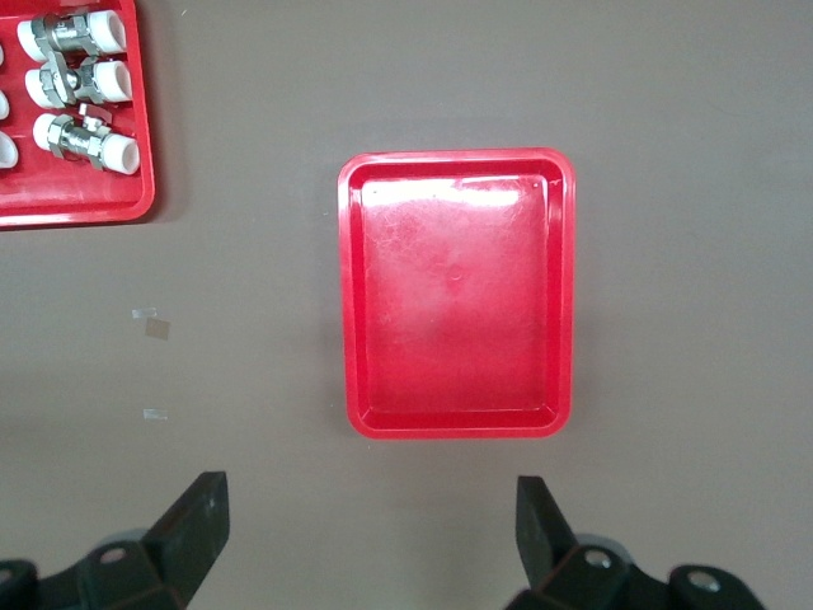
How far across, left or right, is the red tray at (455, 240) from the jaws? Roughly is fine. Right by 7 cm.
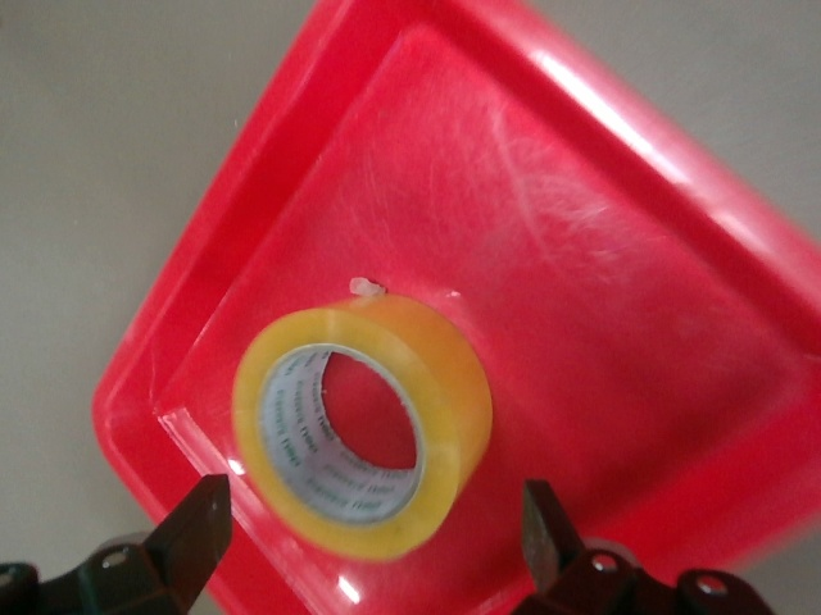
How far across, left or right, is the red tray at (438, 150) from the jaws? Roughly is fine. Right by 2 cm.
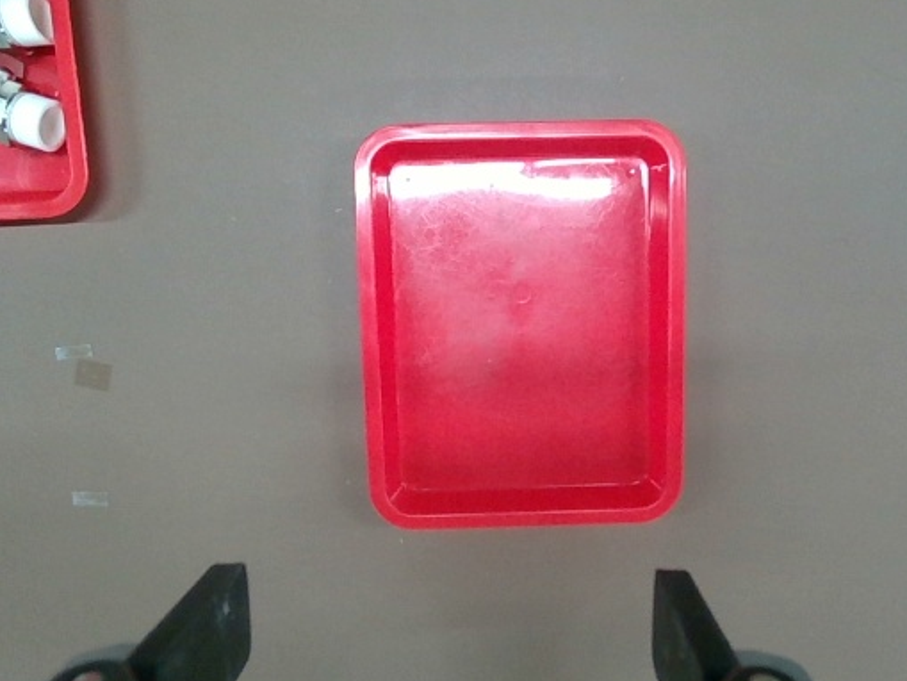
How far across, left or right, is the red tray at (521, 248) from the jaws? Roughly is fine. Right by 3 cm.
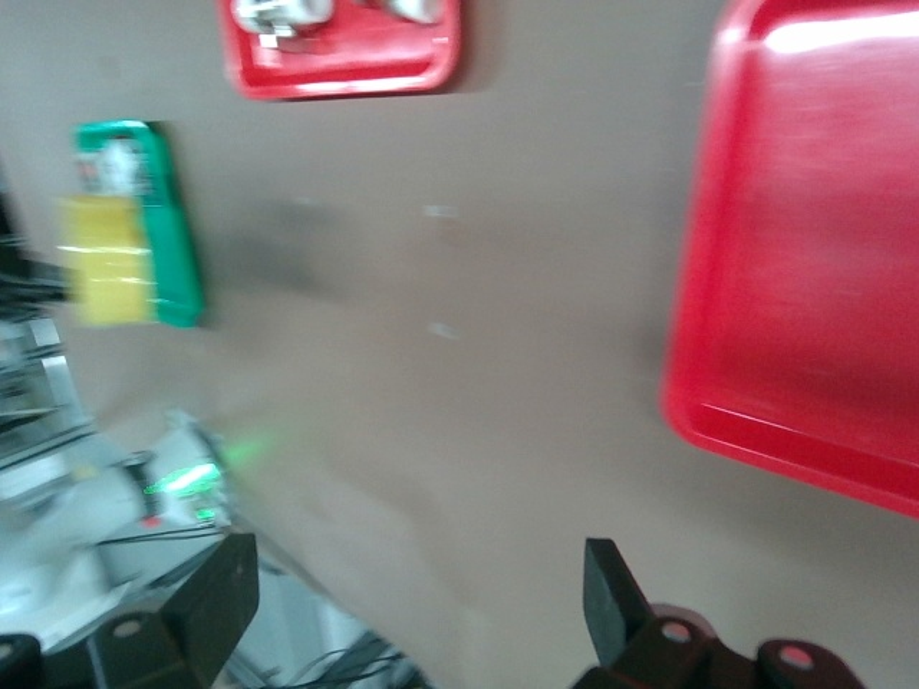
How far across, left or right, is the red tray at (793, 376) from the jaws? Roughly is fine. Right by 26 cm.
